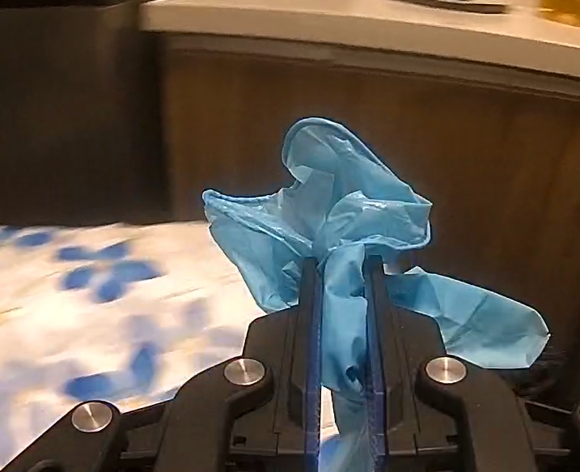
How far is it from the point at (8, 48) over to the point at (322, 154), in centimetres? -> Roughly 89.5 cm.
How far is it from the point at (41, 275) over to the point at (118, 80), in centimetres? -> Roughly 48.9 cm.
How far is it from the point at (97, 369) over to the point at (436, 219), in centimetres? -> Roughly 68.7 cm.
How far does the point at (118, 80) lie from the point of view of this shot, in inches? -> Roughly 30.4 in.
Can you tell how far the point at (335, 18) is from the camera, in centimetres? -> Roughly 71.9 cm.
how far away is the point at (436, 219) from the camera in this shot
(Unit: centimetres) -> Roughly 86.6 cm.
